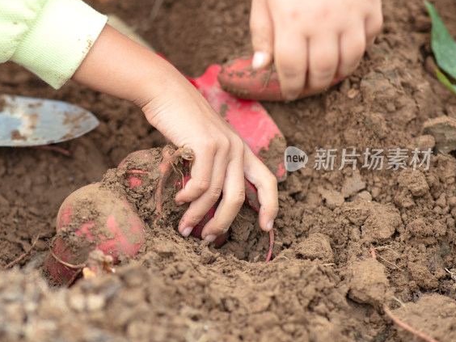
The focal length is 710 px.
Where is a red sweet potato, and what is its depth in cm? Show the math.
Position in the image: (92, 231)
Endpoints: (46, 268), (128, 204)
Size in the image = √((128 - 46)² + (268 - 204)²) = 104 px
Physical size ≈ 7.0 cm
Distance = focal length · physical size / size in the image = 710 · 7.0 / 104 = 47.8 cm
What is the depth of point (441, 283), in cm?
49.3
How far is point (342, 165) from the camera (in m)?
0.562
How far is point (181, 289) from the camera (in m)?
0.423
